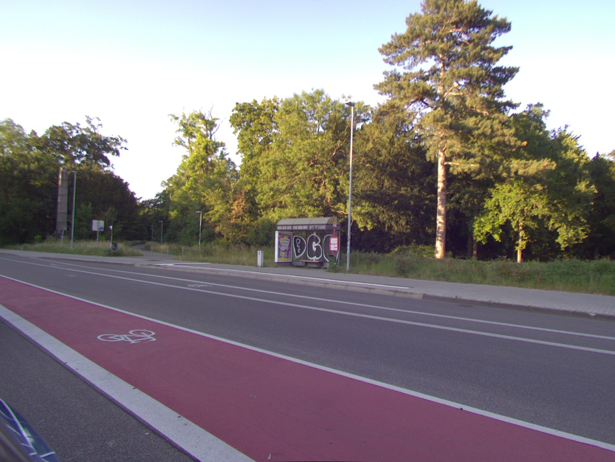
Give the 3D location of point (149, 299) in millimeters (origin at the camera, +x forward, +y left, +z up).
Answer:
(10326, 4181, -1769)

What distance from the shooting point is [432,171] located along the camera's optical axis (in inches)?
1735

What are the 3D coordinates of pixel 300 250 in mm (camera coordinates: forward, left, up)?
(24275, 435, -1210)

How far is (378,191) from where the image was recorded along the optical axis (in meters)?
43.6

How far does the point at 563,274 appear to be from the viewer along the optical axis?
1422 cm

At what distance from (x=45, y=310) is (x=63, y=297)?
2.02 m

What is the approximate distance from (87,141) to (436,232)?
57017mm

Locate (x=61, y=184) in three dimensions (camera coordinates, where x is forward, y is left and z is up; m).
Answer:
(58.10, 36.37, 6.69)

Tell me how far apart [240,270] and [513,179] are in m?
31.3

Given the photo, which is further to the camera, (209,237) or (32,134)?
(32,134)

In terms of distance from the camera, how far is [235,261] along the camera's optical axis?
85.9 feet

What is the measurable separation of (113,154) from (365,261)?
63.7 metres

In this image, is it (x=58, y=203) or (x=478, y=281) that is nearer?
(x=478, y=281)

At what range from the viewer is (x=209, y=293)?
1167cm

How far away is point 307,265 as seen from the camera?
2370 cm

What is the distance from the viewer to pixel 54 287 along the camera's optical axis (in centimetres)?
1242

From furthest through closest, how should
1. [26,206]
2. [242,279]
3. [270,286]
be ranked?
[26,206] > [242,279] > [270,286]

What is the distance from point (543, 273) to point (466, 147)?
784 inches

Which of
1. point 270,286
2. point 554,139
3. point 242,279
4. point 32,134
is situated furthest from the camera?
point 32,134

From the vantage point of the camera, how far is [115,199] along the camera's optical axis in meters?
60.9

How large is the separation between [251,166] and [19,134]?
147 feet

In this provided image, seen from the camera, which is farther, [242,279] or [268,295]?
[242,279]

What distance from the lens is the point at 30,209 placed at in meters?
55.4
